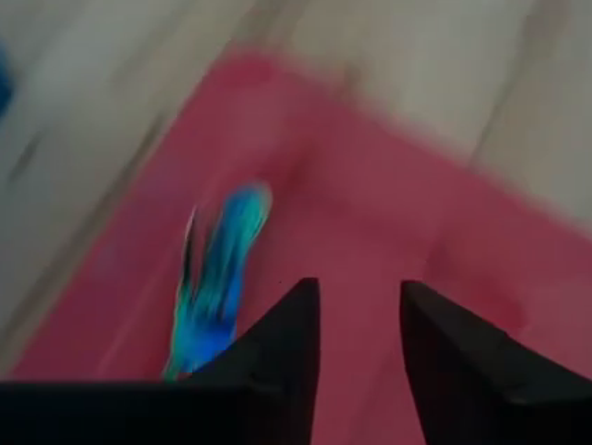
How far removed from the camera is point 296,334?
0.075m

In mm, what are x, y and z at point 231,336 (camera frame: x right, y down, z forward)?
(-28, 50, 199)

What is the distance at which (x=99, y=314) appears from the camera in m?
0.196

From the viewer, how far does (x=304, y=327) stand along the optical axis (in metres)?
0.078

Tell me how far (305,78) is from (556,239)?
0.158 meters

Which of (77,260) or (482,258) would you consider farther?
(482,258)

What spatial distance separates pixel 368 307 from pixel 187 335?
82mm

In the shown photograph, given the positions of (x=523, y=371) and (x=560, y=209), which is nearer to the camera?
(x=523, y=371)

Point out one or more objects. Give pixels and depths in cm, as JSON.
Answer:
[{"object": "blue-handled utensil", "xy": [215, 281], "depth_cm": 20.2}]

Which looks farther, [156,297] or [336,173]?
[336,173]

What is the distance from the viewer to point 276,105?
226mm

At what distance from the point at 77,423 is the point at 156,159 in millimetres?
188

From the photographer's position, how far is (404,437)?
0.662 feet

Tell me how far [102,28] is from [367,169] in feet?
0.475

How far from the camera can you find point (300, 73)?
232 millimetres

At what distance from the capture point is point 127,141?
214 millimetres

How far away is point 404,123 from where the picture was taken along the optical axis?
234 millimetres

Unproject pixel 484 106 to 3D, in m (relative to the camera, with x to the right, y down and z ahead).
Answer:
(0.104, -0.064, 0.242)
